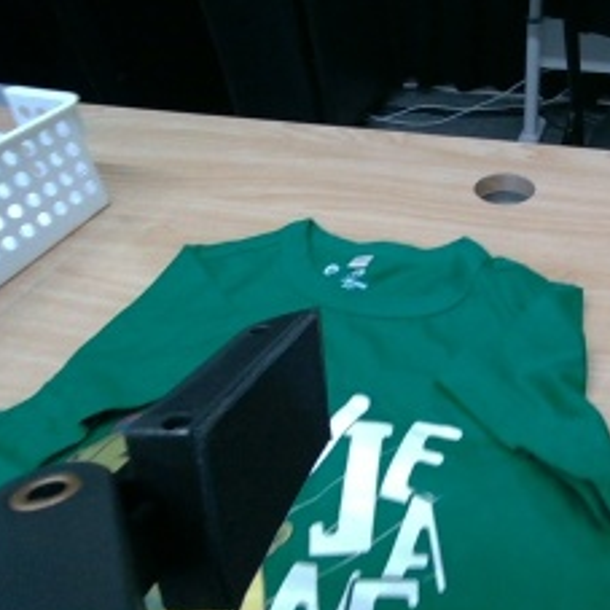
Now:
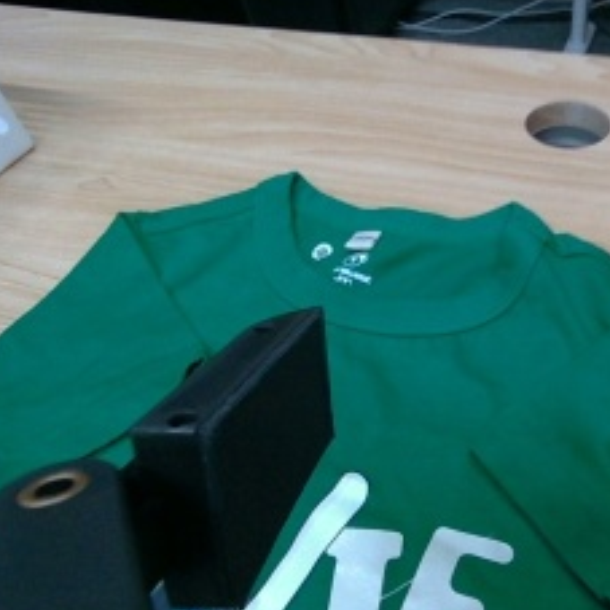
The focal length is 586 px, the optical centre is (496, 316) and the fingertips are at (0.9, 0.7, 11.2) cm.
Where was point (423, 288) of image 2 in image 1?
[402, 290]
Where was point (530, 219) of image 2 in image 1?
[476, 247]
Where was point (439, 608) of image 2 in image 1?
[415, 458]
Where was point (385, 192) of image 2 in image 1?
[374, 232]
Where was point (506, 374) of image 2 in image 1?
[458, 338]
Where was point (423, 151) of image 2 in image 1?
[401, 206]
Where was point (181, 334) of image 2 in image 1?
[237, 320]
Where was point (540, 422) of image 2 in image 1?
[480, 363]
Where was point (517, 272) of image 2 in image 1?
[466, 280]
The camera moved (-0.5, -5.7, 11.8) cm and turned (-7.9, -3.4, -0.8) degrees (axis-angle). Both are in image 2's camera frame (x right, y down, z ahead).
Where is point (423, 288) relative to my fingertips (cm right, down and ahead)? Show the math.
In image 1: (402, 290)
Lens distortion: small
Corrected for the turn = (402, 290) rotated by (7.9, 3.4, 0.8) degrees = (437, 207)
Shift in y = 207 - 288 = -81 px
Pixels from centre = 207 - 316 = -109 px
Depth = (focal length * move down - pixels from centre * move ahead) / shift = (586 * (-5.7) - (-109) * 11.8) / (-81) = (-3340.2 - (-1286.2)) / (-81) = -2054 / (-81) = 25.4 cm
Right of the camera = (x - centre x) * depth / focal length = (423 - 496) * 25.4 / 586 = -3.2 cm
Down from the camera = (y - centre y) * depth / focal length = (288 - 316) * 25.4 / 586 = -1.2 cm
From the fingertips = (right, down, depth) - fingertips = (-3.2, -1.2, 25.4) - (0.9, 0.7, 11.2) = (-4.1, -1.9, 14.2) cm
Between the fingers? no
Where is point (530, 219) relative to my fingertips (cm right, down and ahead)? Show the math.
In image 1: (476, 247)
Lens distortion: small
Corrected for the turn = (476, 247) rotated by (7.9, 3.4, 0.8) degrees = (512, 163)
Shift in y = 163 - 219 = -56 px
Pixels from centre = 163 - 316 = -153 px
Depth = (focal length * move down - pixels from centre * move ahead) / shift = (586 * (-5.7) - (-153) * 11.8) / (-56) = (-3340.2 - (-1805.4)) / (-56) = -1534.8 / (-56) = 27.4 cm
Right of the camera = (x - centre x) * depth / focal length = (530 - 496) * 27.4 / 586 = 1.6 cm
Down from the camera = (y - centre y) * depth / focal length = (219 - 316) * 27.4 / 586 = -4.5 cm
From the fingertips = (right, down, depth) - fingertips = (1.6, -4.5, 27.4) - (0.9, 0.7, 11.2) = (0.7, -5.2, 16.2) cm
Between the fingers? no
